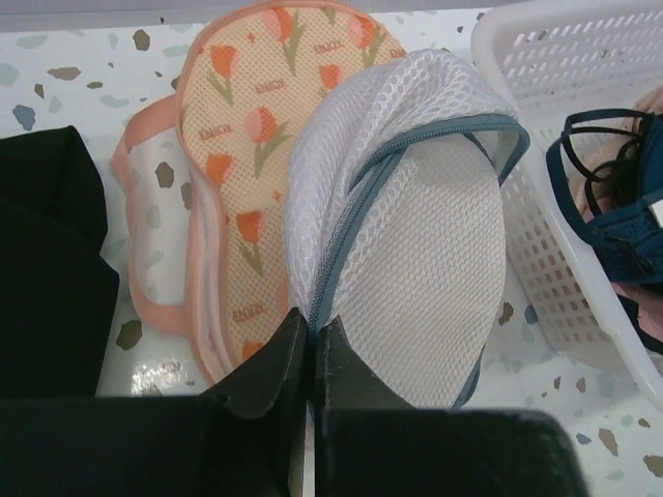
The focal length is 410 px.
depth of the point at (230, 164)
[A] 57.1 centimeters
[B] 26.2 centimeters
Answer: B
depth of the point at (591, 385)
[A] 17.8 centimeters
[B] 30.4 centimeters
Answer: B
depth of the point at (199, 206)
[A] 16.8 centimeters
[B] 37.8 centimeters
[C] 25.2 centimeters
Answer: C
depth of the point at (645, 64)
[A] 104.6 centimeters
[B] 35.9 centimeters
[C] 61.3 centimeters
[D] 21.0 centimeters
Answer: B
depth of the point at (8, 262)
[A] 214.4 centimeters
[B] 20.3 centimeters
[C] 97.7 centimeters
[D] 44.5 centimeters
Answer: B
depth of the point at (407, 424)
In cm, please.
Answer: 3.2 centimeters
